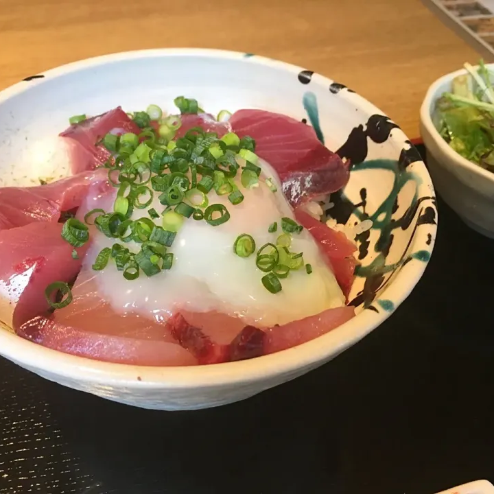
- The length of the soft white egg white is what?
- 0.089 meters
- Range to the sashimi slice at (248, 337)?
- 0.277 meters
